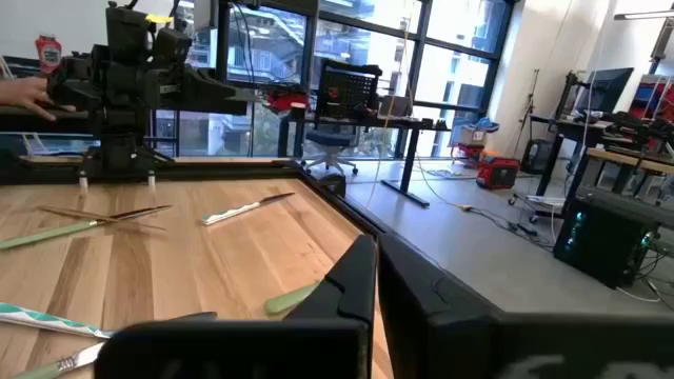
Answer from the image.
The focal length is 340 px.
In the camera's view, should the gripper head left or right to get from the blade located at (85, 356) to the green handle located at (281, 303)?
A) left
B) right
B)
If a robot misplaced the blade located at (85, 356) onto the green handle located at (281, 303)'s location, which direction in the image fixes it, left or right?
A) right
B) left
B)
